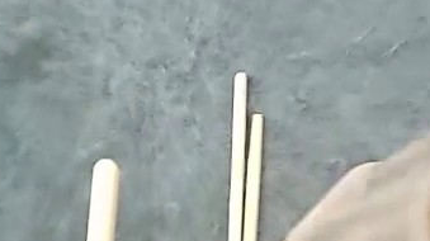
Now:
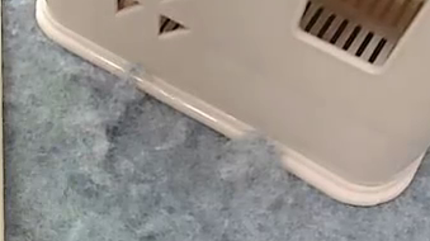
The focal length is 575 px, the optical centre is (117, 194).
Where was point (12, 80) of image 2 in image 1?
out of view
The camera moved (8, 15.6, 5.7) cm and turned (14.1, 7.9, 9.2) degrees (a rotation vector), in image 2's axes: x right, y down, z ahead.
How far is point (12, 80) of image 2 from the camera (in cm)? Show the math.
Match in image 1: out of view, so can't triangulate
Depth ≈ 20.3 cm
